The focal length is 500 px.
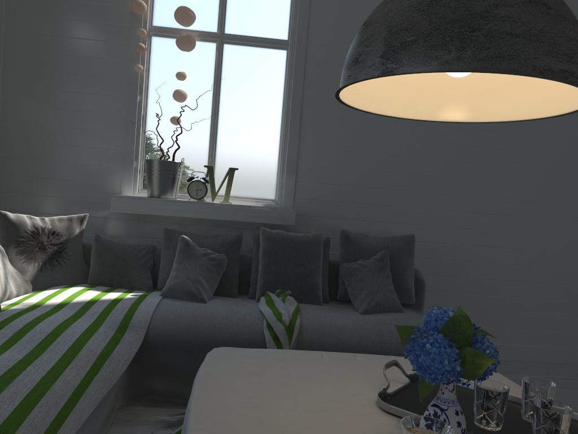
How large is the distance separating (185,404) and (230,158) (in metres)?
2.17

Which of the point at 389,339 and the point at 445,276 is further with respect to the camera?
the point at 445,276

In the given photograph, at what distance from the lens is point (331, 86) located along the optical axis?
4358 mm

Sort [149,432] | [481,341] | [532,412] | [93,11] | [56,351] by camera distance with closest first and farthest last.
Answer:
[481,341]
[532,412]
[56,351]
[149,432]
[93,11]

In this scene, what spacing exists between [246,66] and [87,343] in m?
2.75

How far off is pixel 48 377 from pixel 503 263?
388cm

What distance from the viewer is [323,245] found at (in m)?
3.91

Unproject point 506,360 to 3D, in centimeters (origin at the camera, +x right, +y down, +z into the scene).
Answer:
(198, 122, 456)

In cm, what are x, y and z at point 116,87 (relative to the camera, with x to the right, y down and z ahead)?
(-145, -116, 422)

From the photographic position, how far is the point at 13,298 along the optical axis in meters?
3.21

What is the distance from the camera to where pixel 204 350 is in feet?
9.92

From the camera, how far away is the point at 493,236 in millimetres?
4559

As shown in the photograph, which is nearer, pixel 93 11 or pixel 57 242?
pixel 57 242

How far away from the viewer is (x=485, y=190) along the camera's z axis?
452 cm

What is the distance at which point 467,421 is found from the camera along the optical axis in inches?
56.9

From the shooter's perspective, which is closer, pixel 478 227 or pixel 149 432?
pixel 149 432

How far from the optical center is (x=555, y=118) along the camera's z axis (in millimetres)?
4531

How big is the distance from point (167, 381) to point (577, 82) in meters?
2.67

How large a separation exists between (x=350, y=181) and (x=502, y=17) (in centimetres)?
346

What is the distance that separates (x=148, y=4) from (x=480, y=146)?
124 inches

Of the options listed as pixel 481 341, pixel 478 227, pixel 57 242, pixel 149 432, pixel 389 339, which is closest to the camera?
pixel 481 341

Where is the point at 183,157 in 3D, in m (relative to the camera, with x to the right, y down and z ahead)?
(-0.87, -0.56, 4.13)

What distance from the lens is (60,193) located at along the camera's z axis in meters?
4.24
